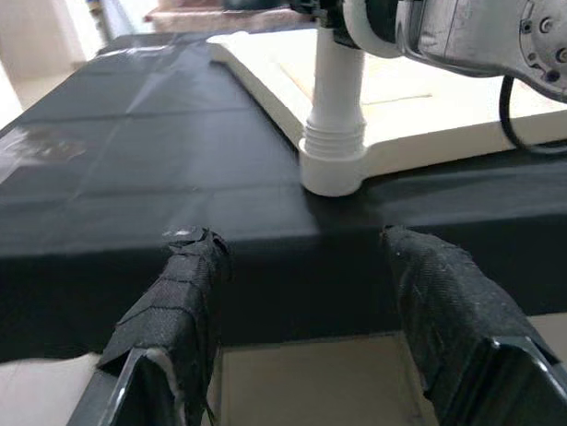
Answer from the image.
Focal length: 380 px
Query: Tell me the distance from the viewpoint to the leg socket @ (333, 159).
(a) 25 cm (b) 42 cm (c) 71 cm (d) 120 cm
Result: a
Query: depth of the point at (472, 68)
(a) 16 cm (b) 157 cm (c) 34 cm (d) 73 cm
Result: a
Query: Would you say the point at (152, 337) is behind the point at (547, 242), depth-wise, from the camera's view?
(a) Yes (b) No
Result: b
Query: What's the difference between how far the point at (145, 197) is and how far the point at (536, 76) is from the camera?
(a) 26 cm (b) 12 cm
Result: b
